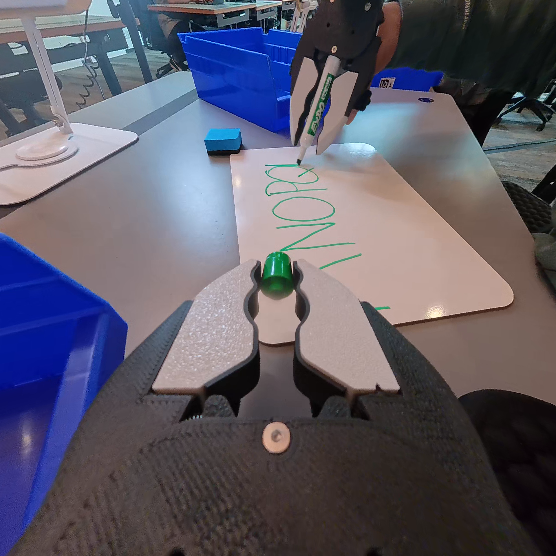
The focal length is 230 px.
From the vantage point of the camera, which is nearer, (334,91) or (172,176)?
(334,91)

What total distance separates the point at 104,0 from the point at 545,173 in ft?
19.510

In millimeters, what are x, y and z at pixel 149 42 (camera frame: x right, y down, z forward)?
(-1690, -3093, 3063)

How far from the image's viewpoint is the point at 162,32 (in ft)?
9.618

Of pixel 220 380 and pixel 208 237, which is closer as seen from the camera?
pixel 220 380

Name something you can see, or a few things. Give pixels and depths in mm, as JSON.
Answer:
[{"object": "grey desk", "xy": [135, 225], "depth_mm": 253}, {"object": "blue eraser", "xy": [223, 141], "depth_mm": 343}, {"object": "whiteboard", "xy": [421, 240], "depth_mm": 242}, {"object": "blue bin", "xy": [240, 72], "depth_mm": 389}]

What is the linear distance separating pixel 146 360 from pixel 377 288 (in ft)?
0.603

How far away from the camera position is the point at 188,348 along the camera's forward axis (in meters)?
0.074

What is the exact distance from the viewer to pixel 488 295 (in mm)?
199

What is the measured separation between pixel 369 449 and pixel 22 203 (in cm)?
41.2

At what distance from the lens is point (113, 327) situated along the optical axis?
133 millimetres

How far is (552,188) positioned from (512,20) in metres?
0.602

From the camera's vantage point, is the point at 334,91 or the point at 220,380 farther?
the point at 334,91

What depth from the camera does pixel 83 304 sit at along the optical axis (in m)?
0.125

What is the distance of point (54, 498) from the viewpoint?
4.4 centimetres

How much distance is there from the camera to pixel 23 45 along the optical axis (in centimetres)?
138.0

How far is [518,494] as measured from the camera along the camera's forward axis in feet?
0.358

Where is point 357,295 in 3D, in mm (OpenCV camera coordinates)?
(68, 15, 198)
